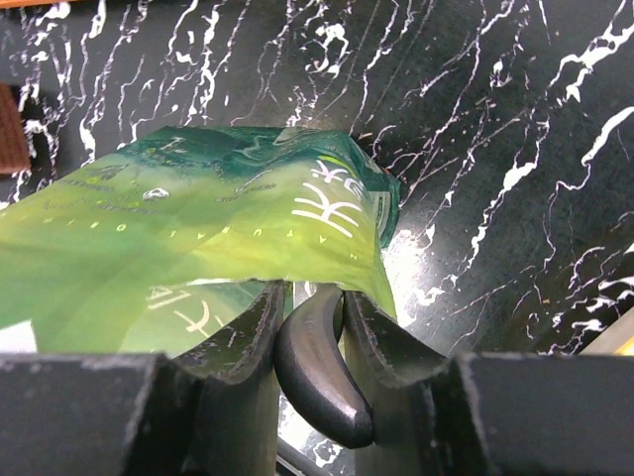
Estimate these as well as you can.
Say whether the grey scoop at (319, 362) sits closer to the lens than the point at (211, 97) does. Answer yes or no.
yes

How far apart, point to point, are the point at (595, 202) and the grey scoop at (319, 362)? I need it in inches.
about 12 in

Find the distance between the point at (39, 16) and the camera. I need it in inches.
about 16 in

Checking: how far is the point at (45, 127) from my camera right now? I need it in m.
about 0.44 m

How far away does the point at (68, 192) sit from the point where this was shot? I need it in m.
about 0.19 m

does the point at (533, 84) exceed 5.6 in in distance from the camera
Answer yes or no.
yes

